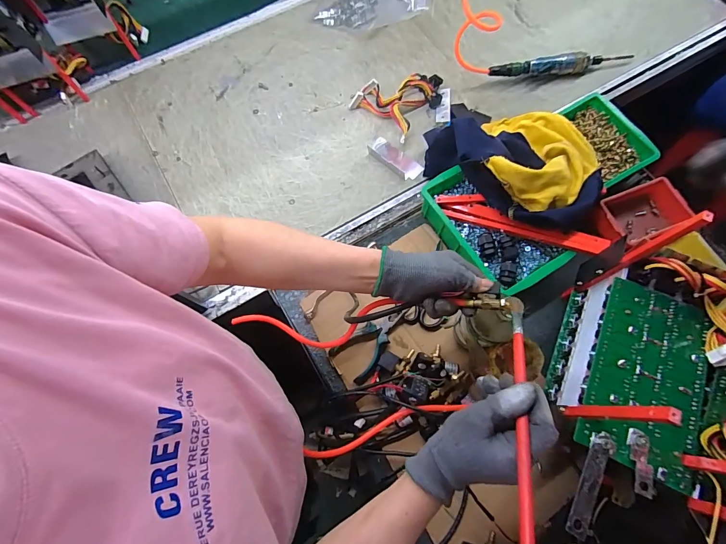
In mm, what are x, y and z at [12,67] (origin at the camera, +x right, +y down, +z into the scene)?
(-692, -404, 703)

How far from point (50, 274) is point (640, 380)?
23.04 inches

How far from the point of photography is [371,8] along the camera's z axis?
89.7 centimetres

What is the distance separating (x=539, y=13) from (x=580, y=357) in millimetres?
860

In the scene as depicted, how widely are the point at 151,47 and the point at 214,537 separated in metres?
1.076

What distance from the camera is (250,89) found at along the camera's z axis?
32.94 inches

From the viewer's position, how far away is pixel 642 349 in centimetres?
44.8

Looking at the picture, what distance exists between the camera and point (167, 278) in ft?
0.983

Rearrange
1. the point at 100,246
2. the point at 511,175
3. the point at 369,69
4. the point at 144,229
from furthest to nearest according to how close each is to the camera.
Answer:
the point at 369,69, the point at 511,175, the point at 144,229, the point at 100,246

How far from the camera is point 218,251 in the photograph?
38.3cm

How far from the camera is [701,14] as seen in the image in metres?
0.849

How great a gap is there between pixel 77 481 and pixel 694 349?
24.44 inches

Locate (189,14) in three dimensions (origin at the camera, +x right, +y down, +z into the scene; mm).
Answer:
(-446, -661, 913)

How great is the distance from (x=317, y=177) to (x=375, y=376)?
0.426 metres

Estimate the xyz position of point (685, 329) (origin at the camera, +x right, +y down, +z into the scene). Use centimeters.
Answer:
(41.5, 7.4, 45.8)

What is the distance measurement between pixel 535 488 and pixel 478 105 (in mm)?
746

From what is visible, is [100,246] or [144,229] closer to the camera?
[100,246]

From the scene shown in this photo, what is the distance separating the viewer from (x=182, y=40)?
87.4cm

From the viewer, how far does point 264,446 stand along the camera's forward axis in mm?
349

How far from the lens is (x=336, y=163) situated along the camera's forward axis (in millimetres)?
763

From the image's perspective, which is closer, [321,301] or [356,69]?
[321,301]

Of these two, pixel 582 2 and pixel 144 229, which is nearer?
pixel 144 229

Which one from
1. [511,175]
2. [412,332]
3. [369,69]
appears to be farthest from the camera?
[369,69]
